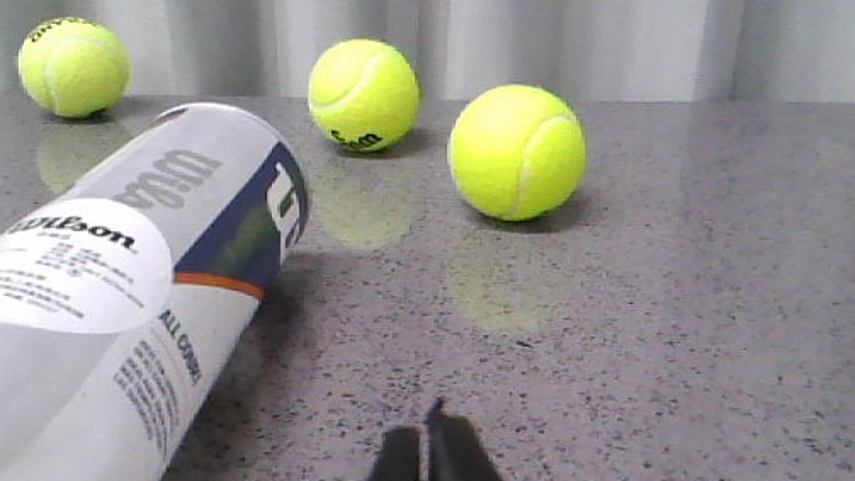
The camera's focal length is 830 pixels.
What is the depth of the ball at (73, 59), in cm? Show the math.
Real size ≈ 6.5 cm
Edges: (73, 17), (73, 116)
Apparent size = 116 - 17 = 99 px
Depth = focal length · real size / apparent size = 830 · 6.5 / 99 = 54.5 cm
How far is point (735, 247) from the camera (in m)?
0.40
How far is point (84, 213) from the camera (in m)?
0.23
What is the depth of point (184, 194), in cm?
26.3
